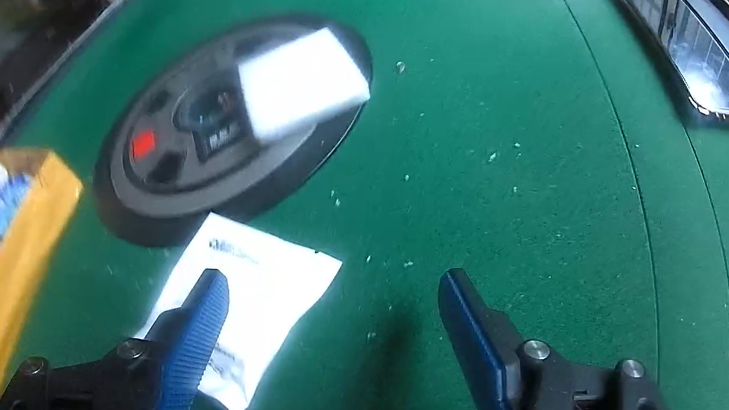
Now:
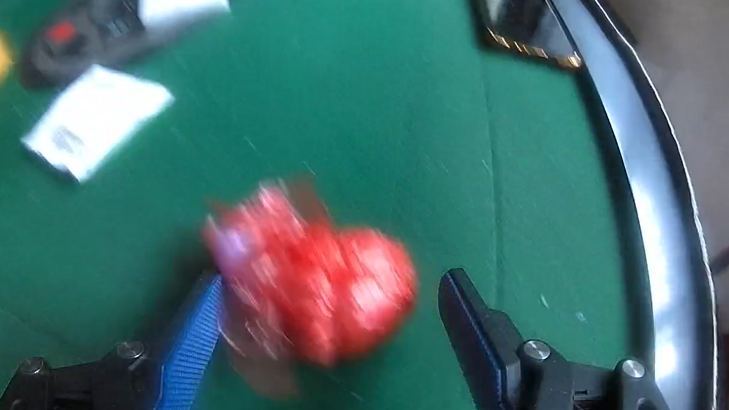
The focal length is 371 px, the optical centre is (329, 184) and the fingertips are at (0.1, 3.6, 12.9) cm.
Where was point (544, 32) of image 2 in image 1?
[719, 76]
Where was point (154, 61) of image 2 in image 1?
[287, 192]
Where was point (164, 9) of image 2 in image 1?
[278, 113]
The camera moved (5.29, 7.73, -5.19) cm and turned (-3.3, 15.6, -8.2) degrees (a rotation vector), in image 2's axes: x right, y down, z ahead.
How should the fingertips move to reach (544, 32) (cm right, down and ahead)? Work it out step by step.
Same point in image 1: (719, 76)
Lens distortion: too large to triangulate
Depth ≈ 25.0 cm
Right of the camera ≈ 17.7 cm
Down from the camera ≈ -12.6 cm
From the fingertips = (right, down, depth) - fingertips = (17.7, -12.6, 25.0) - (0.1, 3.6, 12.9) = (17.6, -16.2, 12.1) cm
If I closed now, would that point be between the fingertips? no
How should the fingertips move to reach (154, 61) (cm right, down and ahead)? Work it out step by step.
Same point in image 1: (287, 192)
Lens distortion: too large to triangulate
Depth ≈ 23.5 cm
Right of the camera ≈ -12.7 cm
Down from the camera ≈ -8.8 cm
From the fingertips = (right, down, depth) - fingertips = (-12.7, -8.8, 23.5) - (0.1, 3.6, 12.9) = (-12.8, -12.4, 10.6) cm
If I closed now, would that point be between the fingertips? no
